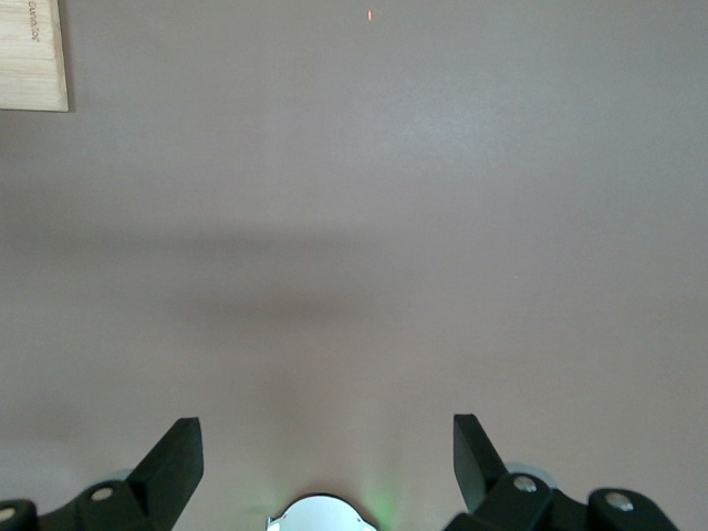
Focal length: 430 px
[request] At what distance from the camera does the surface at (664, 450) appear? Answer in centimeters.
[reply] Approximately 67.1 centimeters
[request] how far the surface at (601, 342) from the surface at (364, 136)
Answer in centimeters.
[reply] Approximately 46.4 centimeters
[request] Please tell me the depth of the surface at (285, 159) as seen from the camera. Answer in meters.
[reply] Approximately 0.600 meters
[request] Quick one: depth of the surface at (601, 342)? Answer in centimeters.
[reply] Approximately 63.8 centimeters
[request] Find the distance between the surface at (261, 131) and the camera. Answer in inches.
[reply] Approximately 23.3 inches
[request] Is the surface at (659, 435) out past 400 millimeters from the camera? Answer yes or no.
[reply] Yes
